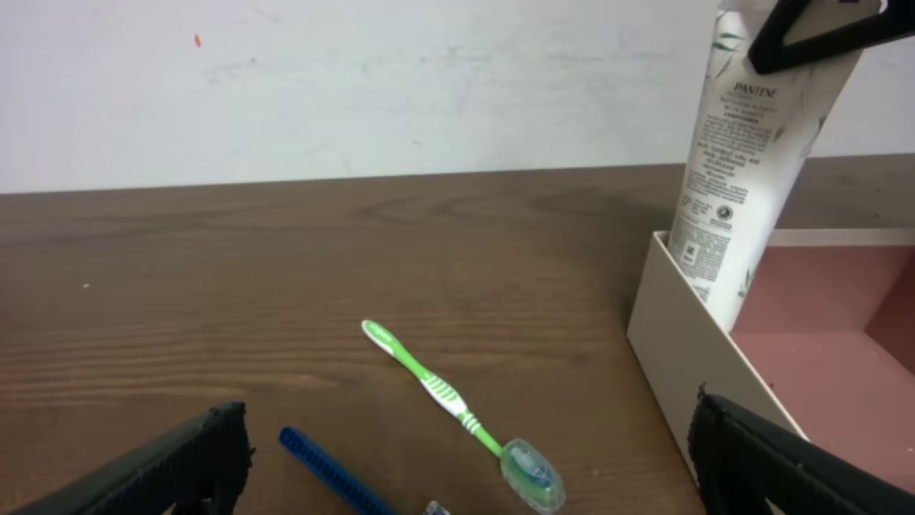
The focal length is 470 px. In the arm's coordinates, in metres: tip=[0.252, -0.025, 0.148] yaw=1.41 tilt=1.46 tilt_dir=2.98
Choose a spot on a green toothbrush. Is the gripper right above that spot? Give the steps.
Green toothbrush: pixel (529, 472)
Where the gripper would land: below the picture
Error right in the picture ≈ 0.040 m
Error up in the picture ≈ 0.079 m
Picture right, in the arm's axes = (cos(yaw), sin(yaw)) = (cos(1.41), sin(1.41)) = (0.160, 0.987)
Picture up, in the arm's axes = (-sin(yaw), cos(yaw)) = (-0.987, 0.160)
Move = error right · picture right + error up · picture up = 0.040 · (0.160, 0.987) + 0.079 · (-0.987, 0.160) = (-0.072, 0.052) m
Goal = tip + move = (0.252, -0.025) + (-0.072, 0.052) = (0.180, 0.027) m
Length of the move = √((-0.072)² + 0.052²) = 0.089 m
Lined up (within 0.02 m)? 0.089 ≥ 0.02, so no
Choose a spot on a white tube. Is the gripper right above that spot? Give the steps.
White tube: pixel (764, 112)
Where the gripper would land: below the picture
Error right in the picture ≈ 0.147 m
Error up in the picture ≈ 0.167 m
Picture right, in the arm's axes = (cos(yaw), sin(yaw)) = (cos(1.41), sin(1.41)) = (0.160, 0.987)
Picture up, in the arm's axes = (-sin(yaw), cos(yaw)) = (-0.987, 0.160)
Move = error right · picture right + error up · picture up = 0.147 · (0.160, 0.987) + 0.167 · (-0.987, 0.160) = (-0.141, 0.172) m
Goal = tip + move = (0.252, -0.025) + (-0.141, 0.172) = (0.111, 0.147) m
Length of the move = √((-0.141)² + 0.172²) = 0.222 m
Lined up (within 0.02 m)? 0.222 ≥ 0.02, so no
